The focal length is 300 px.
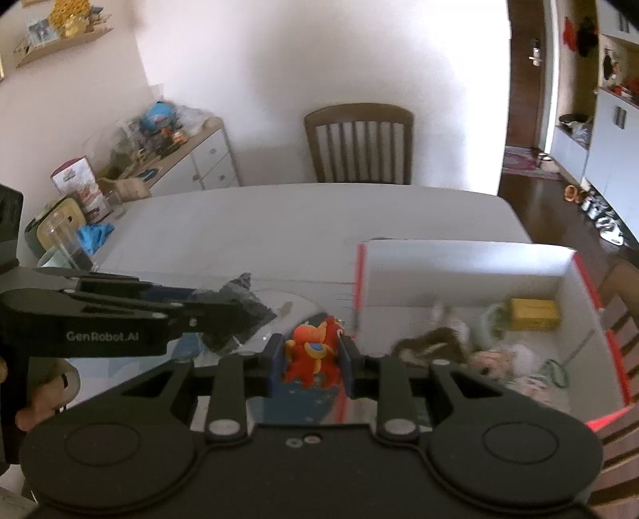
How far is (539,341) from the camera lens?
0.976ft

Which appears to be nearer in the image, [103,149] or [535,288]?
[535,288]

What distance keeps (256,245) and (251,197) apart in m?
0.185

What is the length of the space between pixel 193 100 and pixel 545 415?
59.86 inches

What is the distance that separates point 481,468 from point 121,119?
146.5 centimetres

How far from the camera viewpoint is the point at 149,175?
87.3cm

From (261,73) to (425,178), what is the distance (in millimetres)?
866

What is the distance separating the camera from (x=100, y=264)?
597 mm

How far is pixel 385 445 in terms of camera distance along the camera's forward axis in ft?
0.169

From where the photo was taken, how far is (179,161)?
96.6 centimetres

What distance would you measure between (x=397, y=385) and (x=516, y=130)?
320.9 cm

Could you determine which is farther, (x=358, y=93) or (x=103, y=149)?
(x=358, y=93)

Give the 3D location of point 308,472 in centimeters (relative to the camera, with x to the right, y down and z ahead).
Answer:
(-0.1, 3.6, 4.4)

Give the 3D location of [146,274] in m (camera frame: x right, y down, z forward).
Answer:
(-0.336, 0.003, 0.532)

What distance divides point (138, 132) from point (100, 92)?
0.925 feet

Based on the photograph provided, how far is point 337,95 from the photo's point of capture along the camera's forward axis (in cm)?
106.6

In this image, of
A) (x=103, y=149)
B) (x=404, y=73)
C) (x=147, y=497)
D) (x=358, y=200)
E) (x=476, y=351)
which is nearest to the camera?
(x=147, y=497)

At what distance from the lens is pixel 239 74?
1043 millimetres

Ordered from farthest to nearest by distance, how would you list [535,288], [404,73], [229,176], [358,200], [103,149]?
1. [229,176]
2. [404,73]
3. [103,149]
4. [358,200]
5. [535,288]

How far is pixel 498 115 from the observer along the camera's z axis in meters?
0.949

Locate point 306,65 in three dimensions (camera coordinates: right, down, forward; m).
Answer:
(-0.025, -0.836, 0.988)

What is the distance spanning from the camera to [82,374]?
37.1cm

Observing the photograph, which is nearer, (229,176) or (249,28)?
(249,28)
